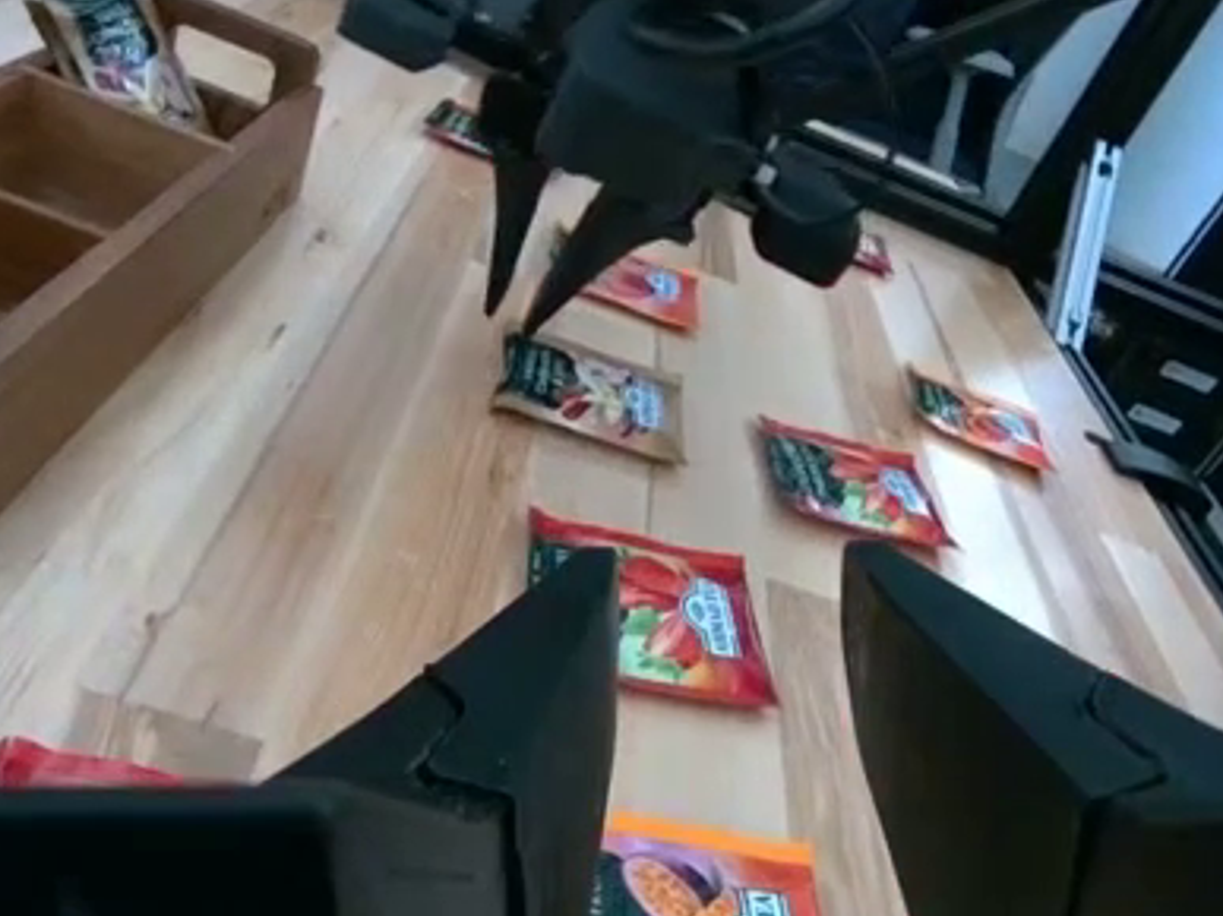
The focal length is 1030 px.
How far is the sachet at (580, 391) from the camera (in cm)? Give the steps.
Real span ≈ 7.3 cm
Endpoints: (504, 366), (681, 425)
Span in the image = √((681 - 504)² + (425 - 366)²) = 187 px
Distance from the camera = focal length · real span / span in the image = 1030 · 7.3 / 187 = 40.2 cm
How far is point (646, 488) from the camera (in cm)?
36.4
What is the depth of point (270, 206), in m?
0.40
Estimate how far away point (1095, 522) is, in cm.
48.5
